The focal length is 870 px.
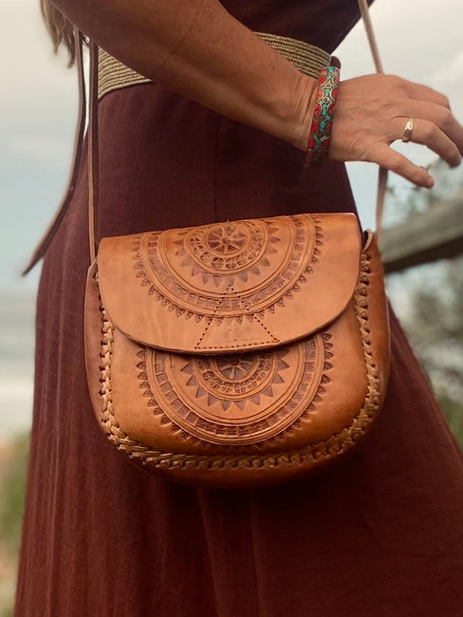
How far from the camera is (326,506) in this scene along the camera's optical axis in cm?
94

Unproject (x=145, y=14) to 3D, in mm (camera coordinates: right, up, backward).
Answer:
(-77, 264, -782)

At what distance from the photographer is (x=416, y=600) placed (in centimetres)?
93

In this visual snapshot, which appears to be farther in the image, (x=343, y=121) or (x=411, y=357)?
(x=411, y=357)

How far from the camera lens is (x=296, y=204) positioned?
0.98 metres

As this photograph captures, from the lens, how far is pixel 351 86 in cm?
87

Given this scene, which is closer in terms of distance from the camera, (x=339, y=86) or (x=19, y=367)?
(x=339, y=86)

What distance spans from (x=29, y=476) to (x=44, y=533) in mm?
127

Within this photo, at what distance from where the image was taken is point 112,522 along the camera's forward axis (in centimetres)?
97

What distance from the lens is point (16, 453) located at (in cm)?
379

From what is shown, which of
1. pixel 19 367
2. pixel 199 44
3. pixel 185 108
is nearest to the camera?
pixel 199 44

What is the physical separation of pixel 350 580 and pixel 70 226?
518 millimetres

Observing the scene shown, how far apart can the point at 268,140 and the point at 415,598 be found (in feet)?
1.69

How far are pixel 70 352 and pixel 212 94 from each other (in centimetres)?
35

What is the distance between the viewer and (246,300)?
87cm

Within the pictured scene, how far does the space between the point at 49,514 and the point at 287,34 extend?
625mm

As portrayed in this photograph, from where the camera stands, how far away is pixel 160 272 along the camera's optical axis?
897mm

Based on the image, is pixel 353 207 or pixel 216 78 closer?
pixel 216 78

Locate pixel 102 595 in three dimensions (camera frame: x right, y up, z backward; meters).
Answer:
(-0.14, -0.32, -0.96)

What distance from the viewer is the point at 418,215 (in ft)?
7.70

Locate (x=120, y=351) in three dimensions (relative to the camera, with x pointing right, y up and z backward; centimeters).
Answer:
(-11, -4, -87)

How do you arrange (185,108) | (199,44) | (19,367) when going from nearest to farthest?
(199,44), (185,108), (19,367)

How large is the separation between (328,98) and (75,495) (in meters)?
0.51
